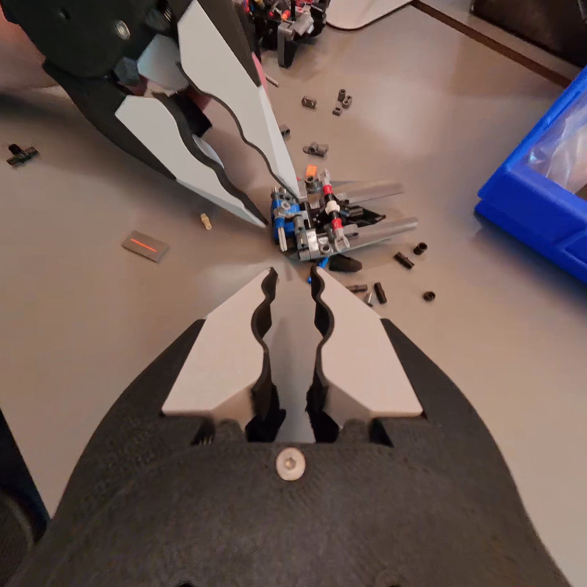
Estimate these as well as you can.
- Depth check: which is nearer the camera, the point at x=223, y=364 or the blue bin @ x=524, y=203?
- The point at x=223, y=364 is closer to the camera.
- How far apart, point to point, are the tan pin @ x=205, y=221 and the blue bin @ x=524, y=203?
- Roughly 22.9 cm.
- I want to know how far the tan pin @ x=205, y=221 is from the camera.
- That's 19.8 cm.
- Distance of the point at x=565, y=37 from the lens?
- It's about 28.5 cm away.
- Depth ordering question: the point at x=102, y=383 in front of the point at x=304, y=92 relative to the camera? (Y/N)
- Y
